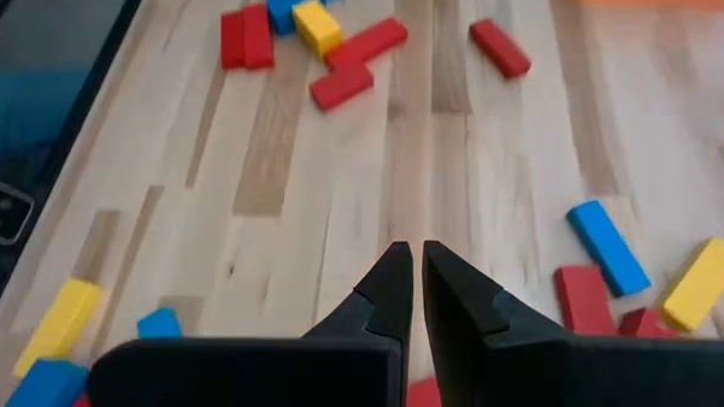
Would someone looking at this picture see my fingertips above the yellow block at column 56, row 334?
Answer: yes
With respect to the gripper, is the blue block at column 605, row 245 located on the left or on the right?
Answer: right
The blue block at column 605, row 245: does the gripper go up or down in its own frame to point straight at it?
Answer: down
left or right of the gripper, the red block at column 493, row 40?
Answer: right
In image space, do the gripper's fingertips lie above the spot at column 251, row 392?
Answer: yes
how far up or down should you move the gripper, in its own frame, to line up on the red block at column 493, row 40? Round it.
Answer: 6 centimetres up
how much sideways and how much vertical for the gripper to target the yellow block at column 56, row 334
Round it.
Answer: 26 centimetres left, 15 centimetres down
